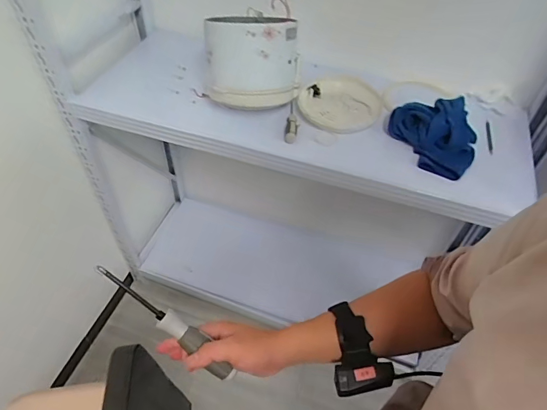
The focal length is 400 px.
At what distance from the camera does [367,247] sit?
6.809 ft

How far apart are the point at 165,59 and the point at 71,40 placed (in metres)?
0.298

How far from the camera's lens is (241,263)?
2.082 meters

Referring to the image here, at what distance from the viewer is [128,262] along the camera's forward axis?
5.445 ft

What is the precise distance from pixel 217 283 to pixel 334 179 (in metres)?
1.308

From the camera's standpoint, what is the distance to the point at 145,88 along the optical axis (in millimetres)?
1084

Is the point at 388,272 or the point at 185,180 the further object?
the point at 388,272

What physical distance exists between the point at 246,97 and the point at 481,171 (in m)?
0.726

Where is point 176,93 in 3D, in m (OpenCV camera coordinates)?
(-0.262, -0.301, 1.087)

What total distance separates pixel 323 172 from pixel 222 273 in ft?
4.226

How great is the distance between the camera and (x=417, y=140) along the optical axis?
928 mm

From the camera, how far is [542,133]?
109.2 centimetres

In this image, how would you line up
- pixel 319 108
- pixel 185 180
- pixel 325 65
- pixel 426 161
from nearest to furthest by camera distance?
pixel 426 161, pixel 319 108, pixel 325 65, pixel 185 180

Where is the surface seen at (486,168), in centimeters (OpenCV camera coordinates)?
(61.5, -10.5, 116.4)

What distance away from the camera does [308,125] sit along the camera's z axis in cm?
98.2

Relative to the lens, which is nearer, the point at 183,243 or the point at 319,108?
the point at 319,108

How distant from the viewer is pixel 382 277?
2.156 m

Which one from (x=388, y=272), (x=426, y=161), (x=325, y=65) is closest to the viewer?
(x=426, y=161)

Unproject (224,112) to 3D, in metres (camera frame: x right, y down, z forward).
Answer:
(-0.124, -0.235, 1.028)

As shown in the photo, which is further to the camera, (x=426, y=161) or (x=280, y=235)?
(x=280, y=235)

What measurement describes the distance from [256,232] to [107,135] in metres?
0.919

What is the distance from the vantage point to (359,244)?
2.067 m

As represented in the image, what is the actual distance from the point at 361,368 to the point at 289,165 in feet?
1.751
